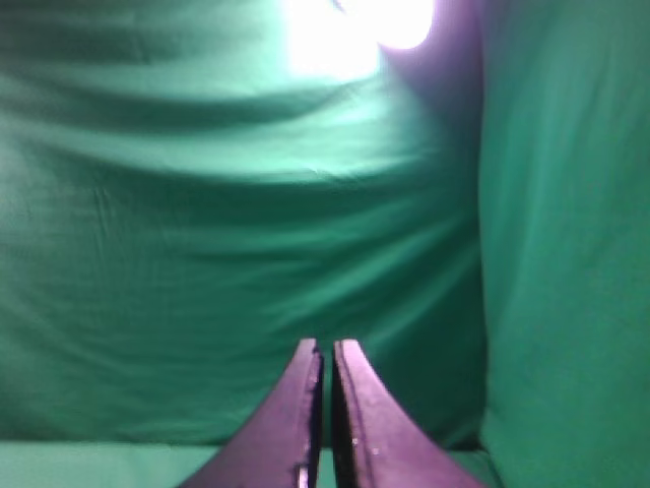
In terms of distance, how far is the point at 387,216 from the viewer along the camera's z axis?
27.97 inches

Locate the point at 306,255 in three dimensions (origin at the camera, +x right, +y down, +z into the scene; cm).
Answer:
(-3.0, 4.3, 72.4)

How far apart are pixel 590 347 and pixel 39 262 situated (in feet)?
2.399

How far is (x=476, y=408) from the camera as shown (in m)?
0.744

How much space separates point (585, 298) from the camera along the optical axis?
46.5 cm

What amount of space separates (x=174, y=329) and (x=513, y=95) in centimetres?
57.3

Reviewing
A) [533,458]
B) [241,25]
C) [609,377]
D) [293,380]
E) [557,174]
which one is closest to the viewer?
[293,380]

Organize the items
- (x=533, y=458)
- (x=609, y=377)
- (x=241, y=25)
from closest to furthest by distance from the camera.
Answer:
(x=609, y=377), (x=533, y=458), (x=241, y=25)

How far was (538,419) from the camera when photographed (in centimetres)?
55.9

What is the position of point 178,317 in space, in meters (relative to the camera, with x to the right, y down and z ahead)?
(-0.224, 0.138, 0.752)

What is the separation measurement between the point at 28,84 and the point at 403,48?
19.82 inches

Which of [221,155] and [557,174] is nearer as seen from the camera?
[557,174]

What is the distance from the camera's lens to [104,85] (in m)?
0.668

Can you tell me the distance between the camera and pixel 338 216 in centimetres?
71.4

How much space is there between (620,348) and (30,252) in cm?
75.9

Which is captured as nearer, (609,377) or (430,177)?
(609,377)

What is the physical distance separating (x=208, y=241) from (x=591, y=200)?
49.7 centimetres

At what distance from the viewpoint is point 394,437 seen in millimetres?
77

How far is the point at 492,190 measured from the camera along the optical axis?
673 millimetres

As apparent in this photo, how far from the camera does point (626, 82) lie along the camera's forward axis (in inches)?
15.54

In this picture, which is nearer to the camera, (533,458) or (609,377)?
(609,377)

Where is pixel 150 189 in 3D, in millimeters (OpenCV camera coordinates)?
(-251, -52, 714)

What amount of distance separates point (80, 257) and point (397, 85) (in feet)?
1.710
